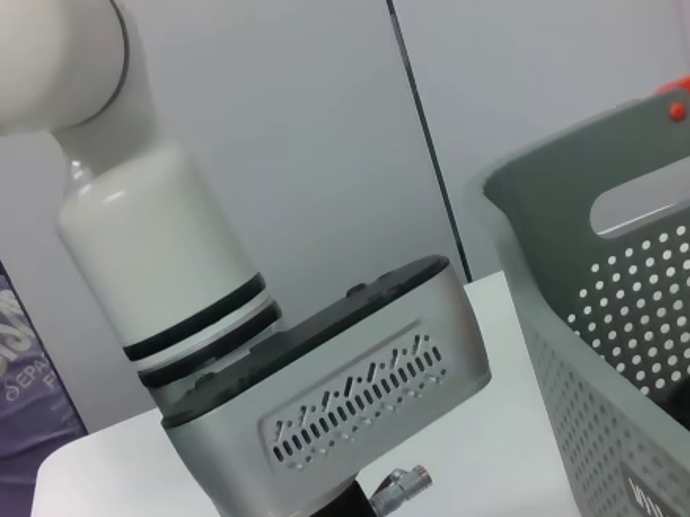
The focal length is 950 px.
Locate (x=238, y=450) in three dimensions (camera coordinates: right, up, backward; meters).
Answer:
(-0.036, -0.065, -0.320)

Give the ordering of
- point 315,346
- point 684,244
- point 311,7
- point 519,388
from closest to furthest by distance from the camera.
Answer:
point 315,346, point 684,244, point 519,388, point 311,7

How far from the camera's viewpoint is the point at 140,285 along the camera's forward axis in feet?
1.148

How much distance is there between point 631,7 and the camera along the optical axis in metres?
0.809

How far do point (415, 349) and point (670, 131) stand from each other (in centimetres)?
23.6

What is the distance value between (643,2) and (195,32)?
37.0 centimetres

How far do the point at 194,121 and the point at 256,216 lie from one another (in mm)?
99

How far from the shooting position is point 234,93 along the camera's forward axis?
79.9 centimetres

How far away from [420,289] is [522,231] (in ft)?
0.549

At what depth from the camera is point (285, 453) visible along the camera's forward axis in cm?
32.5

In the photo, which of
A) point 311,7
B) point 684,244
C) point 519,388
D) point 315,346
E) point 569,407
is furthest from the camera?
point 311,7

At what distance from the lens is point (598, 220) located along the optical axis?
0.844m

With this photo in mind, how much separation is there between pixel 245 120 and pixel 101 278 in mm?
471

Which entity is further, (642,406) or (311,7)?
(311,7)

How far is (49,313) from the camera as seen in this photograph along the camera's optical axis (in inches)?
32.65

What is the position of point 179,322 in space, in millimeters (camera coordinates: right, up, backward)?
(-61, -24, -350)

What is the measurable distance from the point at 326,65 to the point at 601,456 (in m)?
0.484

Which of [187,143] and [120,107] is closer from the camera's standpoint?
[120,107]

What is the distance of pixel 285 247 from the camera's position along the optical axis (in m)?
0.855

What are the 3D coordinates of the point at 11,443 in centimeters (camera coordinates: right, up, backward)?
(-42.8, -23.9, -121.5)

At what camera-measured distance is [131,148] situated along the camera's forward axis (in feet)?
1.184

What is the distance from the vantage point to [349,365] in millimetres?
329

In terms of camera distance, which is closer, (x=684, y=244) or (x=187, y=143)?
(x=684, y=244)
